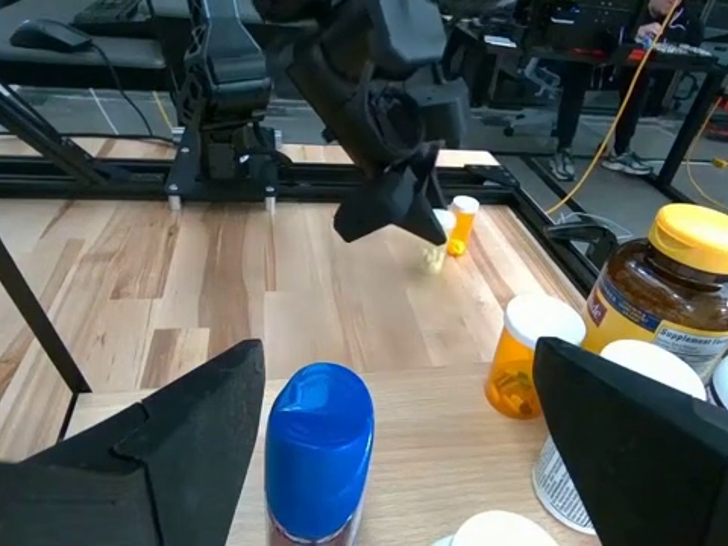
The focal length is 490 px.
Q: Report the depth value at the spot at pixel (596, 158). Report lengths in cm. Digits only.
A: 308.3
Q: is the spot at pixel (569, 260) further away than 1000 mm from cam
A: No
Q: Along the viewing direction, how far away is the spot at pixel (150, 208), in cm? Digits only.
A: 55.3
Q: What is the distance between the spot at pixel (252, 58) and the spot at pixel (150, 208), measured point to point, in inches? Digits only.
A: 8.0
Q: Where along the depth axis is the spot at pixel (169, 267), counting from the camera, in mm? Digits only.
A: 469
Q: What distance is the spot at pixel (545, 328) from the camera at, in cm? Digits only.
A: 27.5
